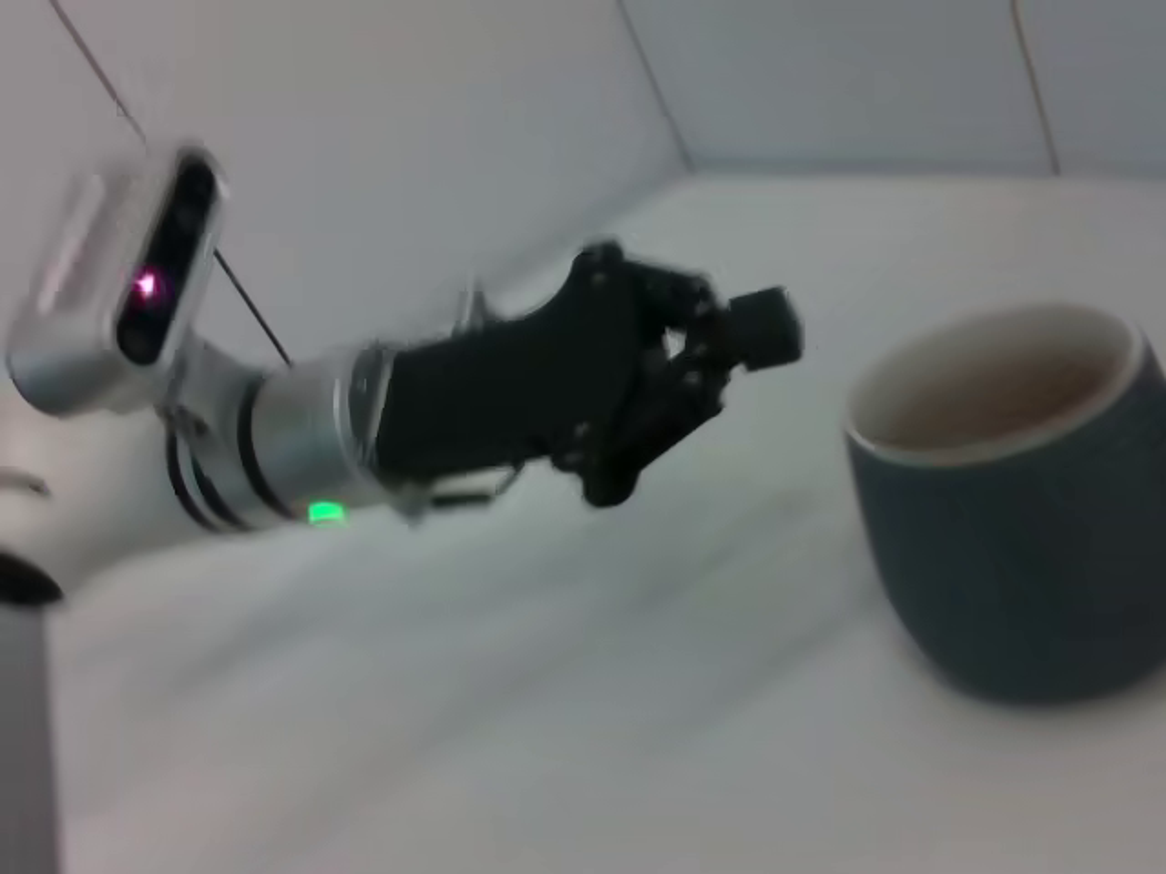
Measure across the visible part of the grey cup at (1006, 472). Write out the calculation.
Actual size ~ 11.2 cm
Opposite edges: (1006, 312), (1006, 700)
Size in the image = 700 - 312 = 388 px
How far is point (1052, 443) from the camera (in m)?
0.269
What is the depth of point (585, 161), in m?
0.913
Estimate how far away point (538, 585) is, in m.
0.494
